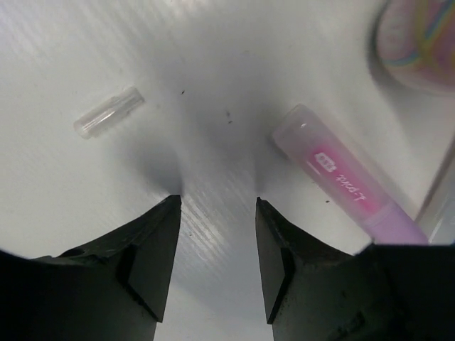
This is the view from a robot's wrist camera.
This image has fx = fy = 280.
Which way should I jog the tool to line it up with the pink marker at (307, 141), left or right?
Right, that's it.
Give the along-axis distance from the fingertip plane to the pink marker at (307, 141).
The pink marker at (307, 141): 1.5 centimetres.
